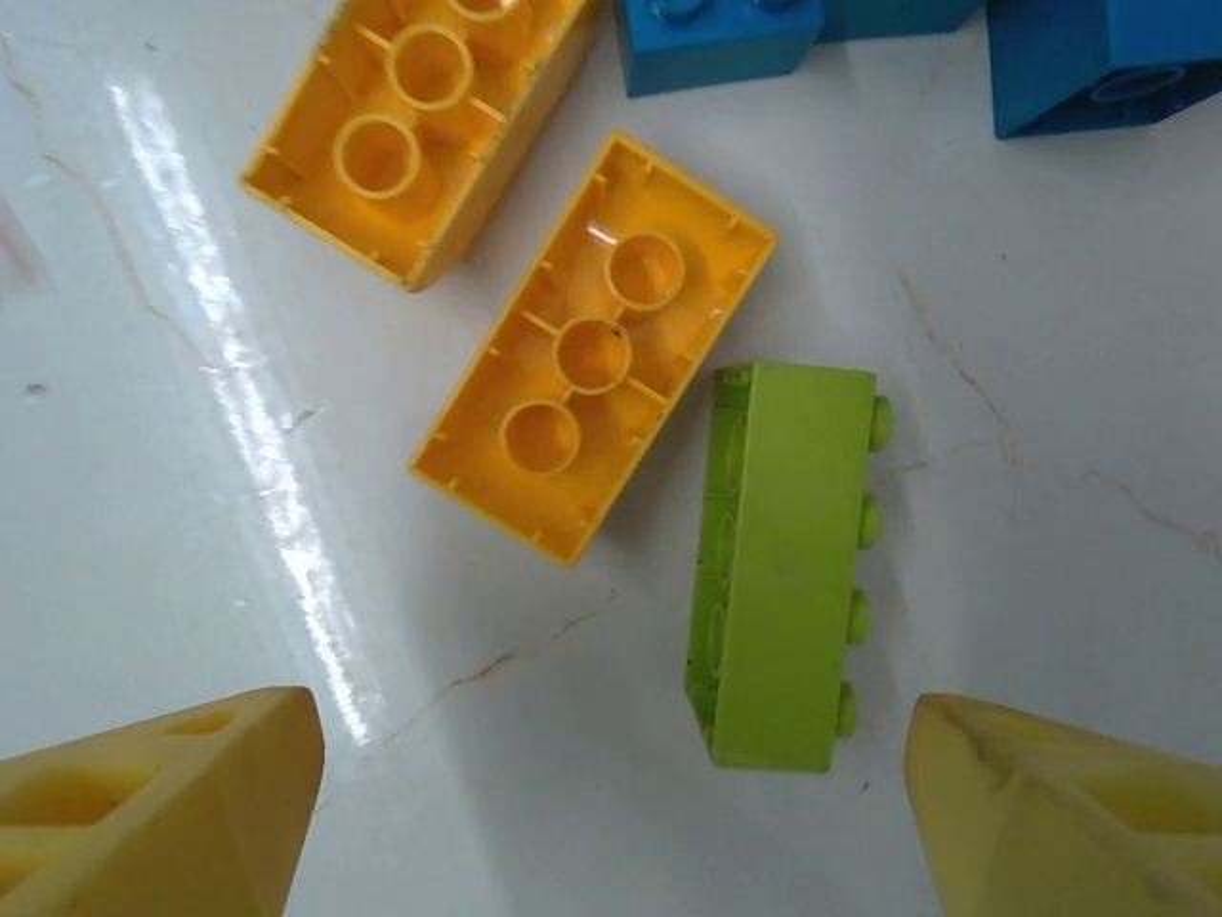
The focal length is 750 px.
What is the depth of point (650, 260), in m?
0.123
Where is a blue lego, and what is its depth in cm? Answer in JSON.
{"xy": [1083, 65], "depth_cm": 11.5}
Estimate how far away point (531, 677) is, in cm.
14.7
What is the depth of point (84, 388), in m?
0.140
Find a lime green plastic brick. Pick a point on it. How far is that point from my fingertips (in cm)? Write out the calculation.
Where the fingertips would meet: pixel (618, 727), depth ≈ 9.4 cm
Lime green plastic brick: pixel (791, 514), depth ≈ 11.4 cm
Forward = object depth - fingertip depth = 11.4 - 9.4 = 2.0 cm
Right of the fingertips ≈ 2.6 cm
Down from the fingertips ≈ -2.5 cm
Distance = √(forward² + right² + down²) = √(2.0² + 2.6² + (-2.5)²) = 4.1 cm
